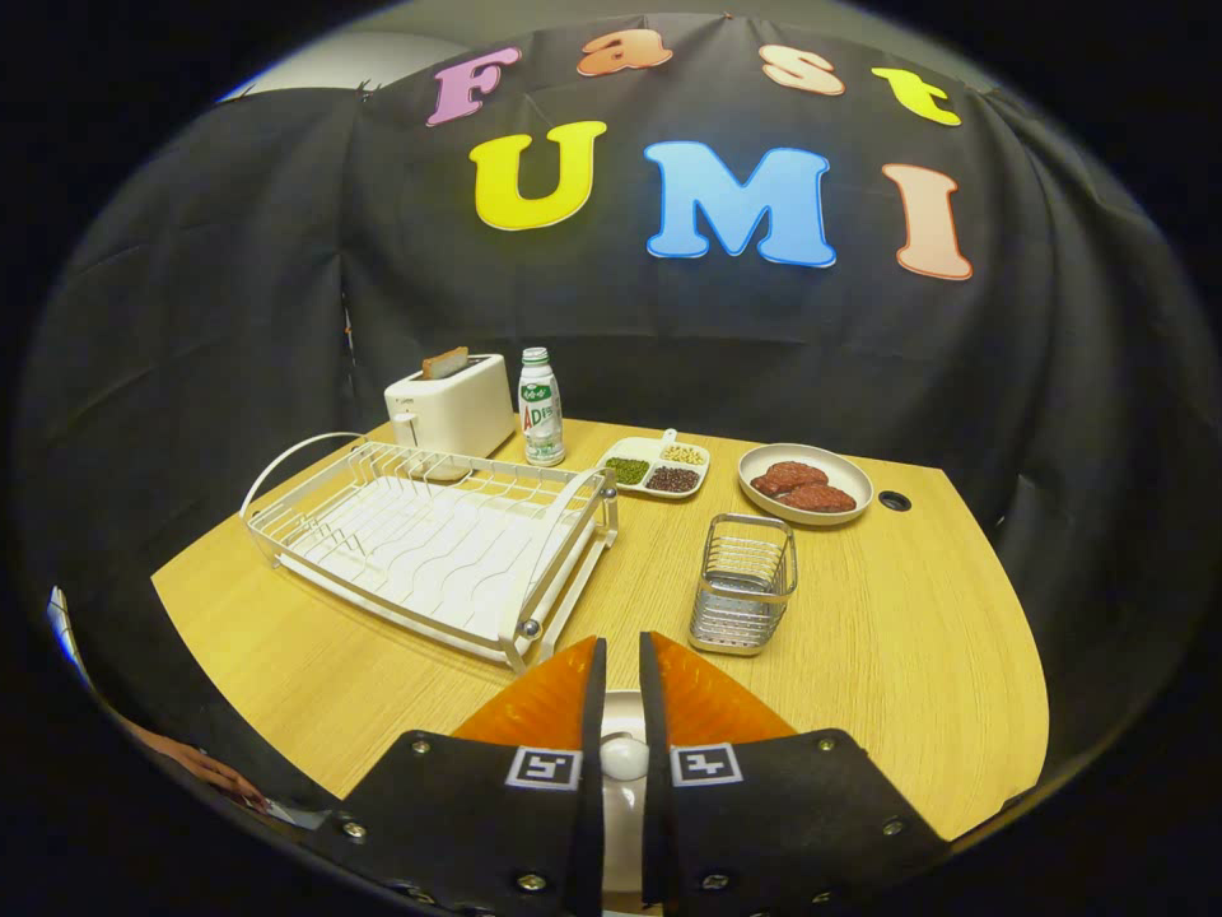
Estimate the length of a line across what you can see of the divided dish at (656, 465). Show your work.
Physical size ≈ 16.3 cm
Opposite edges: (602, 452), (708, 472)
Size in pixels = √((708 − 602)² + (472 − 452)²) = 108 px
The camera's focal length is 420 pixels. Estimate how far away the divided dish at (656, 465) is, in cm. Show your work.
Distance from the camera = focal length × physical size ÷ size in pixels = 420 × 16.3 ÷ 108 = 63.4 cm
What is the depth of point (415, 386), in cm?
50.2
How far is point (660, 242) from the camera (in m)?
0.63
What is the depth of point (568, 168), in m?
0.57
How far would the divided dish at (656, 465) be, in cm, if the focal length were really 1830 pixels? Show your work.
Distance from the camera = focal length × physical size ÷ size in pixels = 1830 × 16.3 ÷ 108 = 276.2 cm
